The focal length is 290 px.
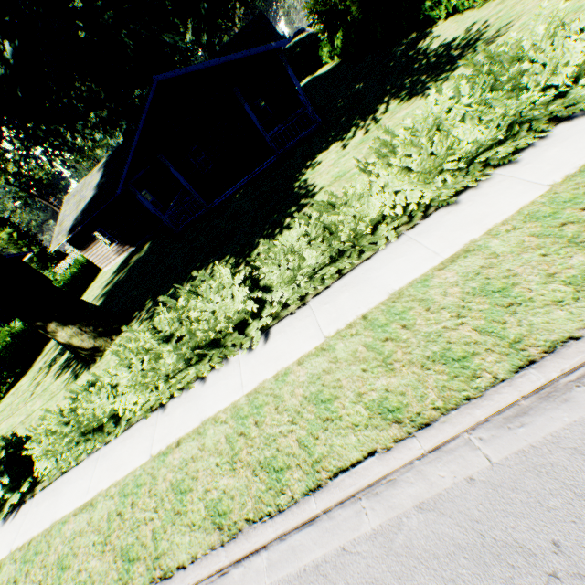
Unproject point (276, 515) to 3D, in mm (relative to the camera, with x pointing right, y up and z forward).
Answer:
(-189, -2640, 3455)

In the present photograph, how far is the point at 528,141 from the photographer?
482cm

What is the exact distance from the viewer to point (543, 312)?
127 inches

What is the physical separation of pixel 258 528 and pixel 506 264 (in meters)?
4.55

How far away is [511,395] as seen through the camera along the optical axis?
115 inches

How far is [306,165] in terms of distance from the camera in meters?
11.8

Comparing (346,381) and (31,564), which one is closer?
(346,381)

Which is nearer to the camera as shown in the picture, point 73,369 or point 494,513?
point 494,513

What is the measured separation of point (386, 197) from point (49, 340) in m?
22.6

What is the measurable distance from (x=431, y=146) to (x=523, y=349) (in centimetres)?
396

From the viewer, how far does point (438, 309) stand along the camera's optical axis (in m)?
4.00

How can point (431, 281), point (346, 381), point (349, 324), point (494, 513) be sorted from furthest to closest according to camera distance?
point (349, 324), point (431, 281), point (346, 381), point (494, 513)

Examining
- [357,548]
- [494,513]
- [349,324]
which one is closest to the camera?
[494,513]

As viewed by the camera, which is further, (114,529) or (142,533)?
(114,529)

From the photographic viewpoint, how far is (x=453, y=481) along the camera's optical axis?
9.28 ft

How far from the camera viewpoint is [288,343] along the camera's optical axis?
533 centimetres

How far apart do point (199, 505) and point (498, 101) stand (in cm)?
751

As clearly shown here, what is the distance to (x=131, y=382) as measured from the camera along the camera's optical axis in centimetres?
617

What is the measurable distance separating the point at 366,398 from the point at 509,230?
3.13 metres

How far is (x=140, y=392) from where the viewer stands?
20.2ft

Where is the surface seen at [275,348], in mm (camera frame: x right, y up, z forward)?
(-314, -1044, 5434)

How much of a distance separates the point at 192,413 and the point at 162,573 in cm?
225

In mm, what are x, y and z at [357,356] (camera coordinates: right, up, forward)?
(950, -937, 4254)
